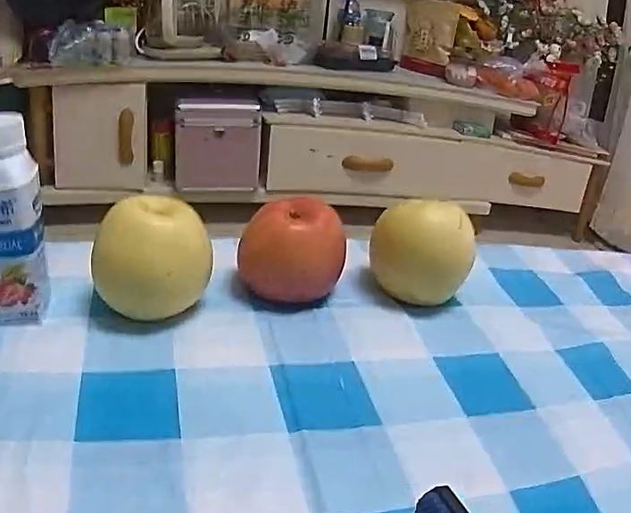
Q1. depth check: the spot at pixel (523, 345) beyond the spot at pixel (344, 187)?
A1. No.

Q2. The spot at pixel (523, 345) from the spot at pixel (622, 76), distance? Tell me briefly.
A2. Somewhere around 1.7 m.

Q3. How far back from the lens is the spot at pixel (346, 8)? Tell me briefly.
A3. Looks like 1.5 m.

